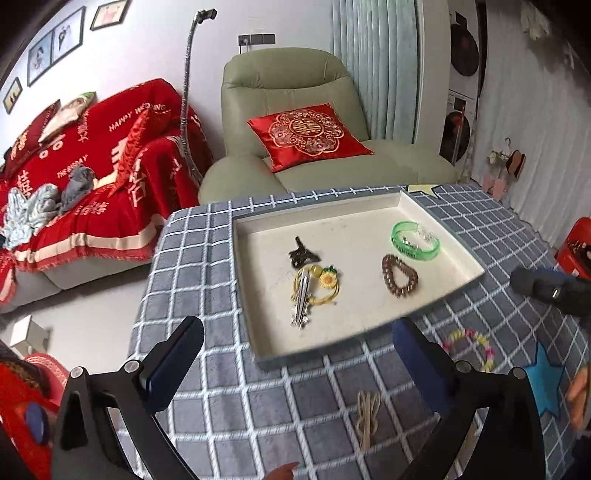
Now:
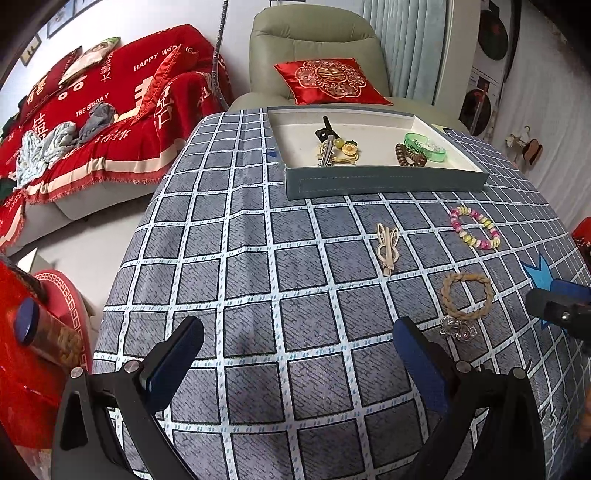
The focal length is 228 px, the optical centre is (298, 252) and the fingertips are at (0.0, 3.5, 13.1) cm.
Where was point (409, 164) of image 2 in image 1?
[398, 290]
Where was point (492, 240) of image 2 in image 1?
[485, 363]
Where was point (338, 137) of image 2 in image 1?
[315, 258]
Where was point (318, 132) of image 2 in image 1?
[291, 253]
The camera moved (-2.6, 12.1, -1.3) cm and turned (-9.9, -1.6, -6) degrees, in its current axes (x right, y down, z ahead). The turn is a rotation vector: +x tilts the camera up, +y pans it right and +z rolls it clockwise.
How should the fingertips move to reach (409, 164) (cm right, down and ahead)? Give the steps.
Same point in image 1: (398, 290)
Lens distortion: too large to triangulate
Estimated depth ≈ 24.5 cm
Right of the camera ≈ 13.9 cm
Down from the camera ≈ -11.0 cm
Offset = (right, down, depth) - fingertips = (13.9, -11.0, 24.5) - (0.0, 3.5, 13.1) = (13.9, -14.5, 11.4) cm
Between the fingers? no
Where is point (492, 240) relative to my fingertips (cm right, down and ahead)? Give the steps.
Same point in image 1: (485, 363)
Lens distortion: too large to triangulate
Estimated depth ≈ 17.9 cm
Right of the camera ≈ 20.9 cm
Down from the camera ≈ -1.3 cm
Offset = (right, down, depth) - fingertips = (20.9, -1.3, 17.9) - (0.0, 3.5, 13.1) = (20.9, -4.8, 4.8) cm
Between the fingers? no
